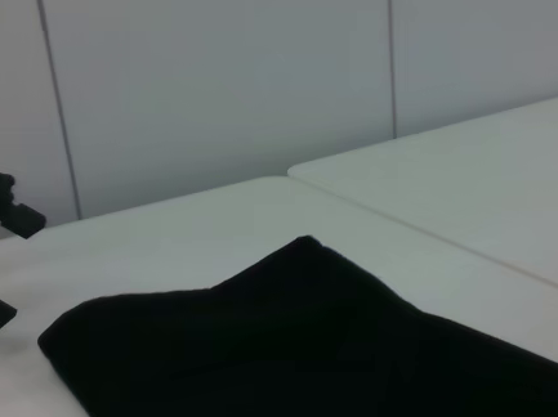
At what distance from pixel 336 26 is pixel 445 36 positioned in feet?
0.504

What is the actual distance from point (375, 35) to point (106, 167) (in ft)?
1.147

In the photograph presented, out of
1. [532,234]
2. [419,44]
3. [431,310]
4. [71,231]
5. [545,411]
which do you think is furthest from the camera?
[419,44]

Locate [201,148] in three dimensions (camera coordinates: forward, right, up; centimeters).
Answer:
(85.2, -8.5, 6.6)

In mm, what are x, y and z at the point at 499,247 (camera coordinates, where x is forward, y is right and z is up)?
(605, 168, -30)

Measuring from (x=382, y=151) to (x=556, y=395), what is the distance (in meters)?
0.510

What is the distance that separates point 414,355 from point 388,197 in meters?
0.298

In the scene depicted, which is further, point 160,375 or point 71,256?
point 71,256

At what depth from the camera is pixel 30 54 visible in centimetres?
74.7

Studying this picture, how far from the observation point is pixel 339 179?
0.810 m

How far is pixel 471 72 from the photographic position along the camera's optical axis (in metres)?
0.988

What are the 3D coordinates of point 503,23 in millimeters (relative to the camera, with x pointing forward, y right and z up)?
(988, 283, 234)

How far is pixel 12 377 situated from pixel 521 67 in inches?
30.50

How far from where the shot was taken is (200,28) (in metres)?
0.814

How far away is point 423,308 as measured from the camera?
520 mm

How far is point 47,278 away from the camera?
627 mm

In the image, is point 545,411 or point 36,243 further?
point 36,243

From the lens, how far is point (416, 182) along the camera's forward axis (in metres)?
0.778

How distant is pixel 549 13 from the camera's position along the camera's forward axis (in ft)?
3.330

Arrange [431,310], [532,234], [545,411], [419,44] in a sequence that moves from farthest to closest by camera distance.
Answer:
[419,44], [532,234], [431,310], [545,411]

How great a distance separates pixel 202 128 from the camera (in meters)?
0.846

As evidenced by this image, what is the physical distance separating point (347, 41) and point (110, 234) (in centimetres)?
36.9

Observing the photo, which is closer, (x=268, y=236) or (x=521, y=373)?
(x=521, y=373)
